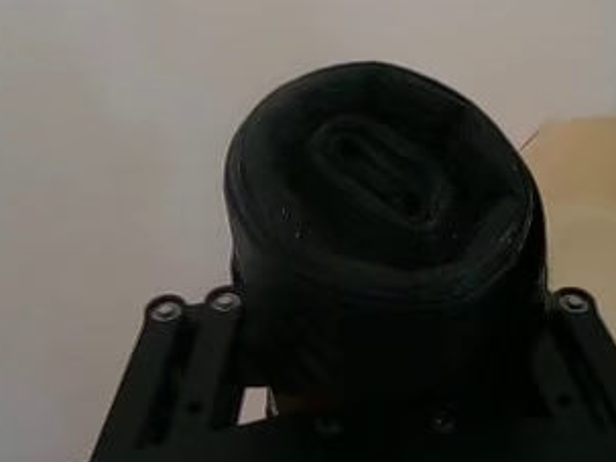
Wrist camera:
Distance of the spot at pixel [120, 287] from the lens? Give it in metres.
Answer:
0.267 metres
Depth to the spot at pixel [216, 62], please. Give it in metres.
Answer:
0.268 metres
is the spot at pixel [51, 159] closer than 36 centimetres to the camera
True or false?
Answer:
true
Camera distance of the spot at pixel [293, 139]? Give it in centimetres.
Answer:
13.9 centimetres
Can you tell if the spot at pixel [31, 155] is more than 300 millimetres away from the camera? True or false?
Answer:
false
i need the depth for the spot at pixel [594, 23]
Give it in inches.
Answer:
24.1 inches
